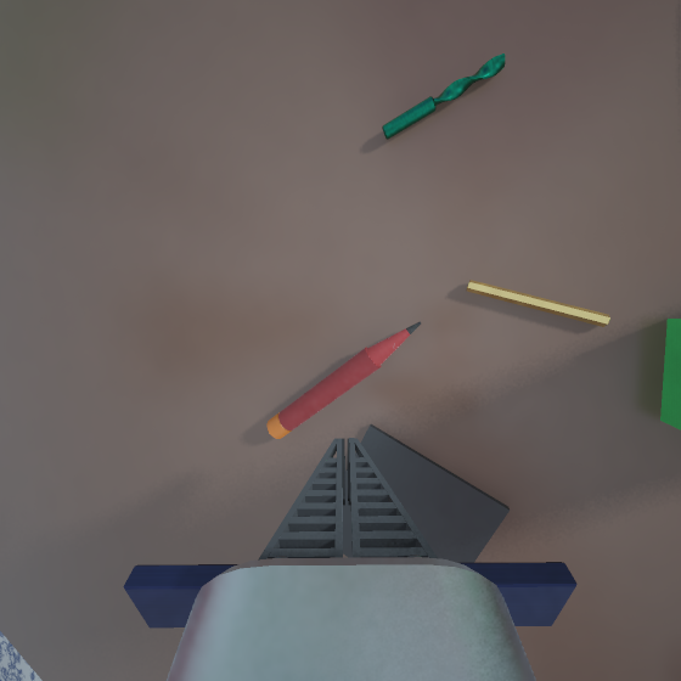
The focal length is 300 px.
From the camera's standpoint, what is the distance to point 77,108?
286mm

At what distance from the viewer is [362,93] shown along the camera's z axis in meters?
0.200

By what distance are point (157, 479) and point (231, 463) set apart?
0.297ft

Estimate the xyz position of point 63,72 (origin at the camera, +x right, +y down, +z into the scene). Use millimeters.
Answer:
(-264, -256, 289)

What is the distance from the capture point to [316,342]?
223 mm

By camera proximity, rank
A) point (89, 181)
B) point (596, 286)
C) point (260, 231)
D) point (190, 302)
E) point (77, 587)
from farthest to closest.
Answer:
point (77, 587)
point (89, 181)
point (190, 302)
point (260, 231)
point (596, 286)

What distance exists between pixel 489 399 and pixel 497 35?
0.211 metres

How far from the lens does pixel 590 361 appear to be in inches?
6.68

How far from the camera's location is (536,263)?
0.175 metres

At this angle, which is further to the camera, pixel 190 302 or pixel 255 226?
pixel 190 302

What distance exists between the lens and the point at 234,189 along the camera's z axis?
237 millimetres

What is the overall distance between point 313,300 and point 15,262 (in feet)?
1.187

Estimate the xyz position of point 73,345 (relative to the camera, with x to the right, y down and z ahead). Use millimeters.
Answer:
(-275, 6, 312)

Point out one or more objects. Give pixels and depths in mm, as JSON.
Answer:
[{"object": "tile", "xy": [431, 500], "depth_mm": 200}, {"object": "marker", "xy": [336, 384], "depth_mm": 203}]

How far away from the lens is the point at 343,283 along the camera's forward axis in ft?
0.700

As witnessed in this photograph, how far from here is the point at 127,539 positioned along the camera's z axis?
30.6 centimetres

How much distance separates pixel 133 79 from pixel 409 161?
25.9 centimetres

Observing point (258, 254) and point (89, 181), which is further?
point (89, 181)
